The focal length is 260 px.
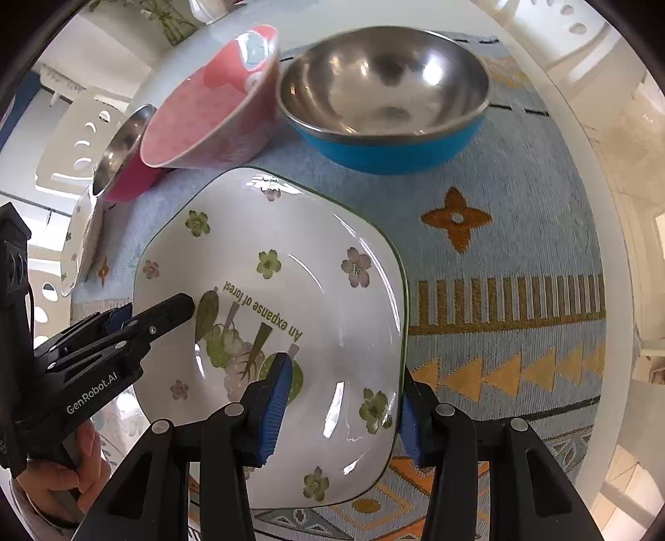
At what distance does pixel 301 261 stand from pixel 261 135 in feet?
0.391

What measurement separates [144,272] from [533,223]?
0.285 metres

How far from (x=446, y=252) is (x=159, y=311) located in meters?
0.183

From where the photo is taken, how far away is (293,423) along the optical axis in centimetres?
13.2

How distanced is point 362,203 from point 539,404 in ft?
0.657

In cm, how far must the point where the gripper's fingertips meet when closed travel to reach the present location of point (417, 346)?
6.2

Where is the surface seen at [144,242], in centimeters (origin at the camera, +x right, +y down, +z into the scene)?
(-23.6, -6.4, 24.8)

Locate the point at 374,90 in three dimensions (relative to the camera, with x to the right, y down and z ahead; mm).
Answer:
(31, -159, 152)

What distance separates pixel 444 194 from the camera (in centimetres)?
16.5

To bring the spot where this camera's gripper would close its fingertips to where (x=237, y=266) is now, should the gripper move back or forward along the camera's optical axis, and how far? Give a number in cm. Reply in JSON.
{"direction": "forward", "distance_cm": 3.1}

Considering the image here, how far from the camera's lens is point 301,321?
0.148 m

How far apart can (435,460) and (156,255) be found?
0.196m

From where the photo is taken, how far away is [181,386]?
15.0cm

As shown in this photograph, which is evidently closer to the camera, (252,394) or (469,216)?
(252,394)

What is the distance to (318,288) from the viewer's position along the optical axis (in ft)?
0.460

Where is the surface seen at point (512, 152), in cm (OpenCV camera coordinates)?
(14.8, -11.8, 15.1)

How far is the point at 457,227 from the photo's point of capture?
16.0cm

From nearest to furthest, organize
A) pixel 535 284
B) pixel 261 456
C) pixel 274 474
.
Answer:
pixel 261 456
pixel 274 474
pixel 535 284

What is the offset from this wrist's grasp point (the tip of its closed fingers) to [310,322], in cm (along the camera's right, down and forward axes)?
(-1.5, -2.1, 1.6)

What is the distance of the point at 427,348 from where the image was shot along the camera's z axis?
0.158 m

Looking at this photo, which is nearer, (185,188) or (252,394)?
(252,394)

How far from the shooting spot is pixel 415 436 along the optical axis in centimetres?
7.2

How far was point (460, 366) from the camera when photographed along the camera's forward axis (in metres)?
0.150

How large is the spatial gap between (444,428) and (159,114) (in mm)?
324

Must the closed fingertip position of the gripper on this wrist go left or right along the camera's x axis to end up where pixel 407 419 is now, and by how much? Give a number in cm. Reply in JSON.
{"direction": "right", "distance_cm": 2.6}

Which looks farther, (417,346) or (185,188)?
(185,188)

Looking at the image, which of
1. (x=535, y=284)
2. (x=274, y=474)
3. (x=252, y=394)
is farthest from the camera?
(x=535, y=284)
